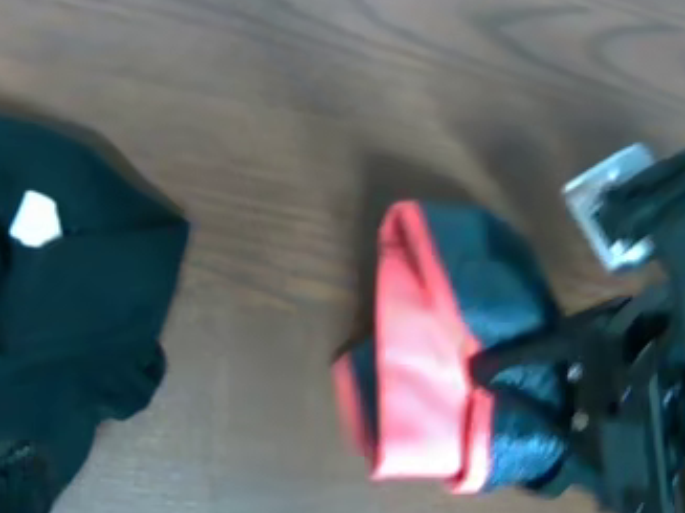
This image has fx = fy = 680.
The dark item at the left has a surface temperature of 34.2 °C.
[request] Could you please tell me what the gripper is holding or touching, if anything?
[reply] The gripper is touching a folded dark and pinkish-red piece of fabric.
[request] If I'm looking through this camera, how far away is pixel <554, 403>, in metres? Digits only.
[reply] 0.304
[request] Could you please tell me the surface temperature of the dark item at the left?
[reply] 34.2 °C
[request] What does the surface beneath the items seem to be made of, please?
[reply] It seems to be made of wood.
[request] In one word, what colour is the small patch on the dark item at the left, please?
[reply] White
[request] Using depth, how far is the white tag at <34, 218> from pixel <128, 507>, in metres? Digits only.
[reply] 0.172
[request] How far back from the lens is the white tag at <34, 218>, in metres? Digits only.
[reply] 0.396
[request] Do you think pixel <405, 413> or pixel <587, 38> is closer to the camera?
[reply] pixel <405, 413>
